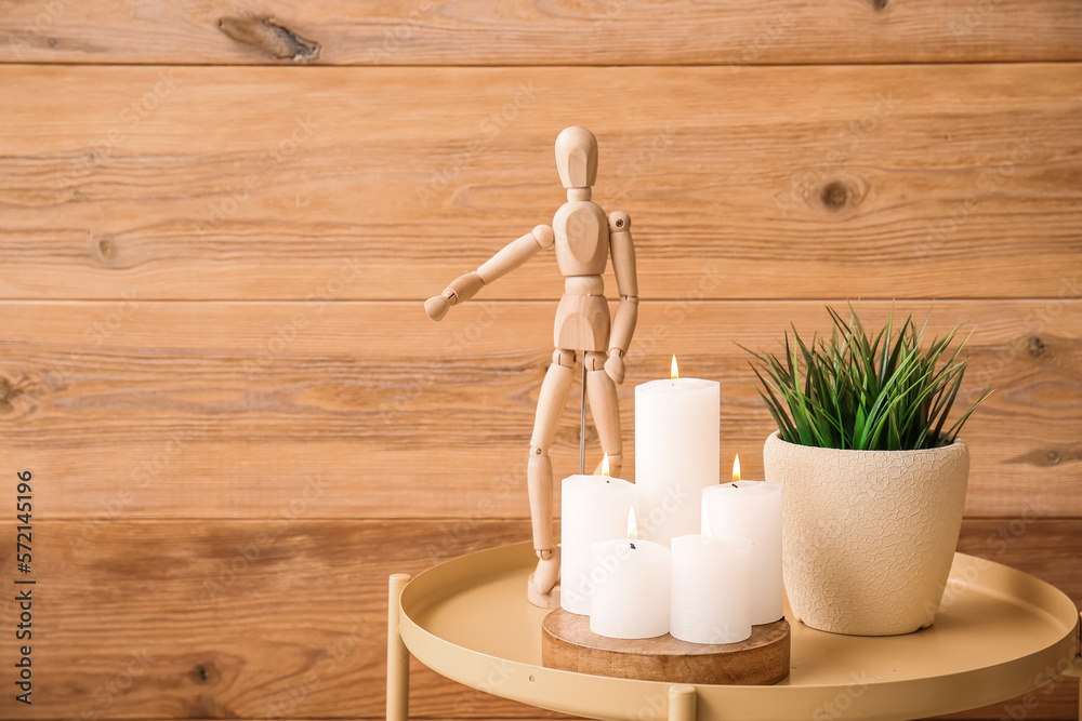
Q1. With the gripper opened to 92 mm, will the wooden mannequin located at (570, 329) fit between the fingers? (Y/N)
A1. N

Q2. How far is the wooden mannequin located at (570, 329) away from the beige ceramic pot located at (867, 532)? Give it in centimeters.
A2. That's roughly 24.8 cm.

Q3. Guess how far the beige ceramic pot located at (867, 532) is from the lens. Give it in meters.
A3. Approximately 0.909 m.

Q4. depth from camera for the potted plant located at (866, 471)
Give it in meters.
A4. It's roughly 0.903 m from the lens.

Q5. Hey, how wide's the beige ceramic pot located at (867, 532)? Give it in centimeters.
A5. Around 11.9 cm across.

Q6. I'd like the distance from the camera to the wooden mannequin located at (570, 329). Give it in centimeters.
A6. Around 99.8 cm.

